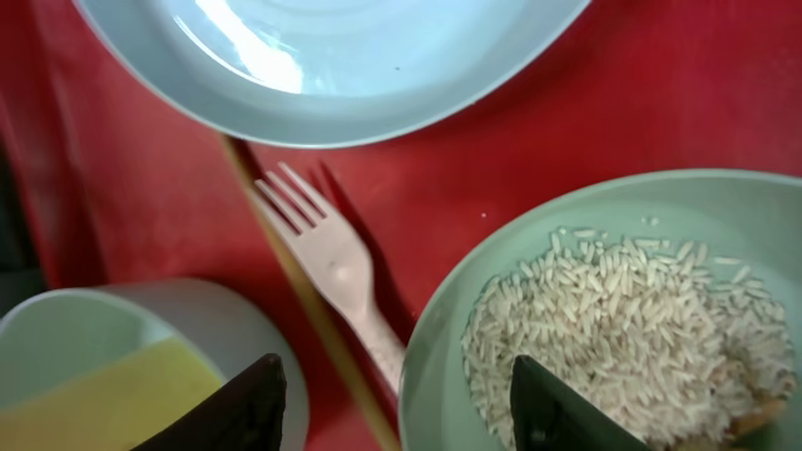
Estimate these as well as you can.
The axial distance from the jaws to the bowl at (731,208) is 3 centimeters.
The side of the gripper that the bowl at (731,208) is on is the right.
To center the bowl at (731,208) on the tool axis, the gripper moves 9 centimeters to the right and 3 centimeters up.
